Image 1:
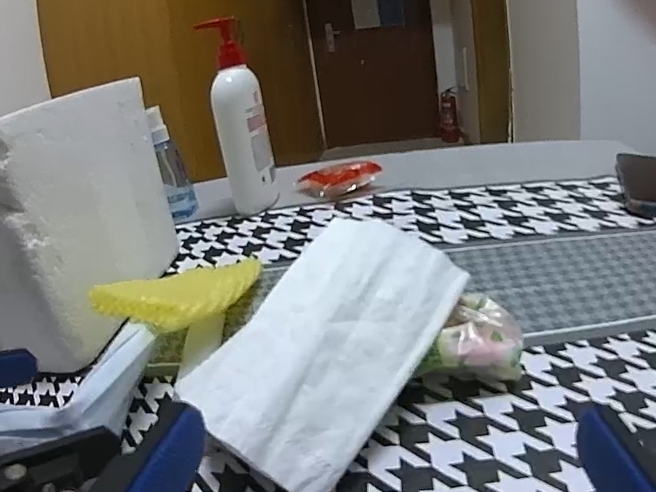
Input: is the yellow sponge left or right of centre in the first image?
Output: left
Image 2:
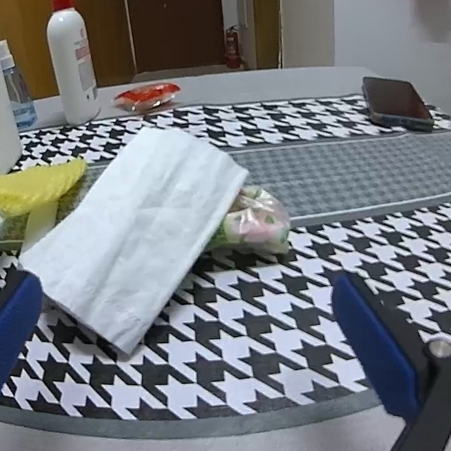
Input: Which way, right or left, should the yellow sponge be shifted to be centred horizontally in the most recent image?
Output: right
